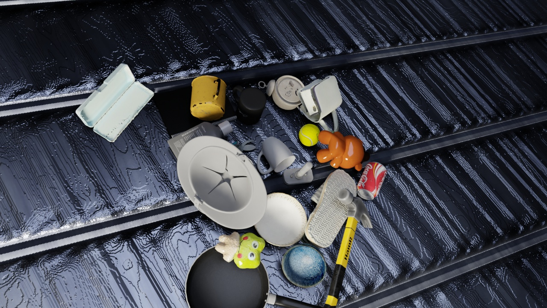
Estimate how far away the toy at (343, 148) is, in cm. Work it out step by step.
Opposite edges: (317, 151), (364, 156)
Actual span ≈ 13.9 cm
Span in pixels = sqrt((364 - 317)^2 + (156 - 151)^2) = 47 px
Focal length ≈ 390 px
Depth = focal length * actual span / span in pixels = 390 * 13.9 / 47 = 115.3 cm
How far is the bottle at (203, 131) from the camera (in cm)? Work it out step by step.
Opposite edges: (170, 149), (229, 122)
Actual span ≈ 17.8 cm
Span in pixels = sqrt((229 - 170)^2 + (149 - 122)^2) = 65 px
Depth = focal length * actual span / span in pixels = 390 * 17.8 / 65 = 106.8 cm
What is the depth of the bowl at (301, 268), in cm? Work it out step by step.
Opposite edges: (281, 265), (326, 265)
Actual span ≈ 11.6 cm
Span in pixels = 326 - 281 = 45 px
Depth = focal length * actual span / span in pixels = 390 * 11.6 / 45 = 100.5 cm
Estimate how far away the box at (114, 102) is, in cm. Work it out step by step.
Opposite edges: (133, 75), (85, 125)
Actual span ≈ 19.2 cm
Span in pixels = sqrt((133 - 85)^2 + (125 - 75)^2) = 69 px
Depth = focal length * actual span / span in pixels = 390 * 19.2 / 69 = 108.5 cm
